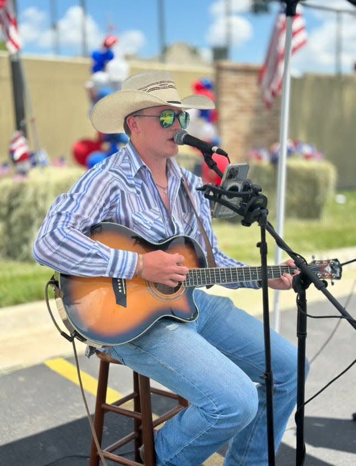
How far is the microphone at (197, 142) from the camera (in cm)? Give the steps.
Edges: (174, 135), (227, 154)
Actual size across the line of sight: about 22.1 cm
Size in the image = sqrt((227 - 174)^2 + (154 - 135)^2) = 56 px
Focal length: about 580 px
Distance = focal length * actual size / size in the image = 580 * 22.1 / 56 = 228.9 cm
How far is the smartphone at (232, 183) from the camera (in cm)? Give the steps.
Edges: (238, 163), (224, 218)
Actual size across the line of sight: about 21.2 cm
Size in the image = sqrt((238 - 224)^2 + (218 - 163)^2) = 57 px
Distance = focal length * actual size / size in the image = 580 * 21.2 / 57 = 215.7 cm
